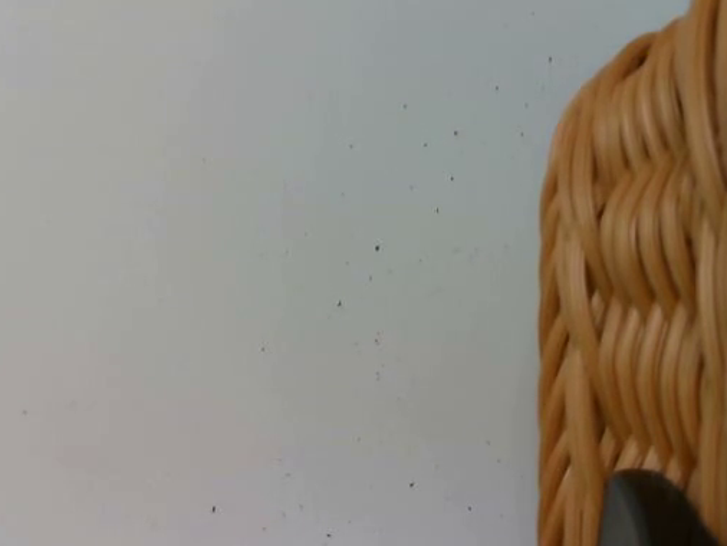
Input: Depth estimate for the point at (249, 355), please. (Unit: millimetres) Roughly is fine. Don't use digits.
Output: two hundred fifty-one millimetres
Input: How far into the scene is the point at (111, 142), counting from the camera (millimetres)? Roughly is fine. Don't use digits.
Output: two hundred forty-one millimetres
Input: Depth estimate for the point at (361, 226), please. (Unit: millimetres) Roughly is fine. Don't use digits.
Output: two hundred seventy millimetres
Input: Q: distance between the point at (111, 142) and the point at (312, 132) (millimetres)? Roughly is fine. Don't use digits.
Output: fifty-nine millimetres
